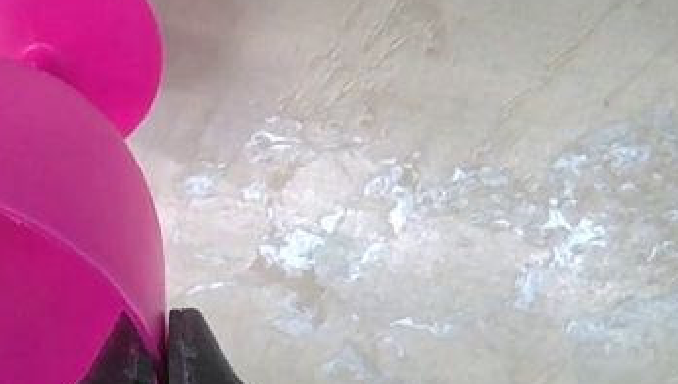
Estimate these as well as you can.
- ok so the spot at pixel 298,110 and the spot at pixel 63,185, which one is further away from the camera in this shot
Options: the spot at pixel 63,185 | the spot at pixel 298,110
- the spot at pixel 298,110
- Where along the depth axis is the spot at pixel 537,300, counting from the camera?
Options: 0.661m | 0.342m
- 0.342m
- Give me the depth of the spot at pixel 381,273.
Options: 0.142m | 0.220m | 0.342m
- 0.342m
